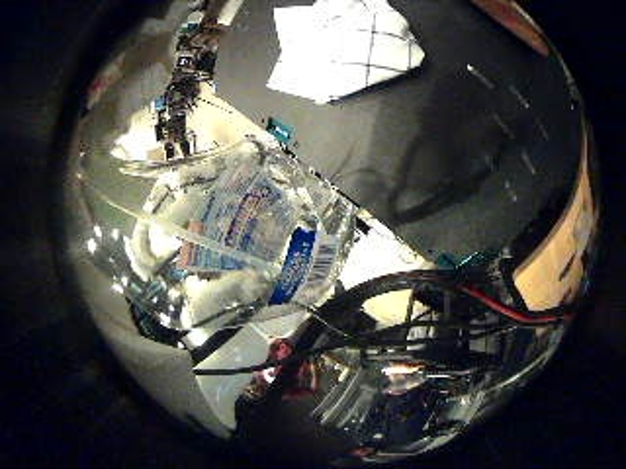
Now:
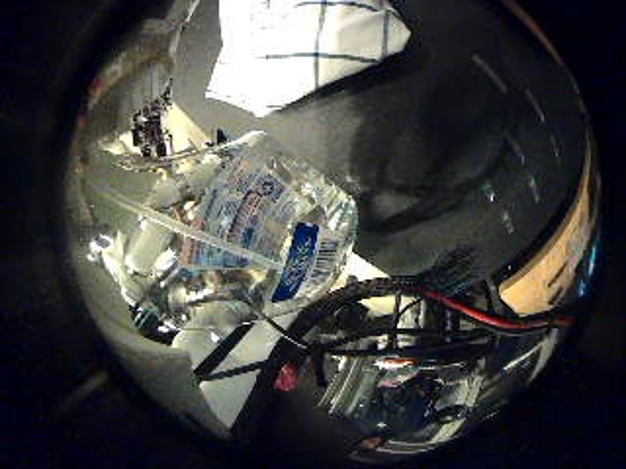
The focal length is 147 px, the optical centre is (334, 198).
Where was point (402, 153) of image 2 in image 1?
[421, 133]
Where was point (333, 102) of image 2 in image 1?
[373, 99]
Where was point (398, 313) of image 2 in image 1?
[409, 323]
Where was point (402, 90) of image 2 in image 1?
[419, 92]
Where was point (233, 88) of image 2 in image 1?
[295, 83]
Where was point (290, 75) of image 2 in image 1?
[348, 77]
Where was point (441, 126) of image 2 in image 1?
[446, 114]
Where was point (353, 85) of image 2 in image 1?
[387, 88]
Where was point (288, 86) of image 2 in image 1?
[345, 84]
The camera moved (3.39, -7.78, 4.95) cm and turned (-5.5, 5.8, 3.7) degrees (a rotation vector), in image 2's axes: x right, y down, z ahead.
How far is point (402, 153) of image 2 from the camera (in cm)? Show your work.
Match in image 1: (421, 133)
Lens distortion: too large to triangulate
Depth by eye ≈ 14.9 cm
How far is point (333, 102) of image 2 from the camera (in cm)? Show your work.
Match in image 1: (373, 99)
Lens distortion: too large to triangulate
Depth by eye ≈ 15.1 cm
